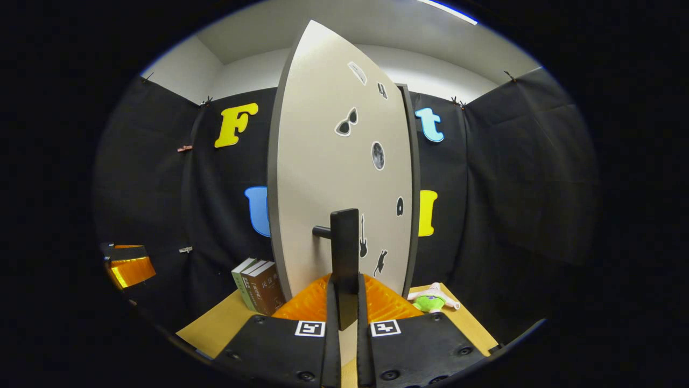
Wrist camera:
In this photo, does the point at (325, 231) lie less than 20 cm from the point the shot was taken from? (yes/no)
yes
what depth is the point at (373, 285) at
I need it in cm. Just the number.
11.9
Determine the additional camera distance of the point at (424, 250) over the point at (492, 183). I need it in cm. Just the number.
17.7
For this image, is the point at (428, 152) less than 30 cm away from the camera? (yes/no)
no
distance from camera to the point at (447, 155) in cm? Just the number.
65.3
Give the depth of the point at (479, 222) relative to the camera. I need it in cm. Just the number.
59.7
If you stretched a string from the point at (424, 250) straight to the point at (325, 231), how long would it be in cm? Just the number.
72.0
